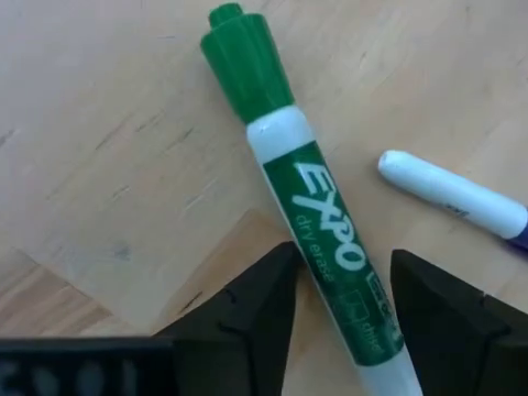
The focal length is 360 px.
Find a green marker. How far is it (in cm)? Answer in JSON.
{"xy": [297, 215], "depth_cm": 9.0}
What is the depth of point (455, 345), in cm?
7.0
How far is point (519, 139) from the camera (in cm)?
12.1
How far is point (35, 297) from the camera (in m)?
0.093
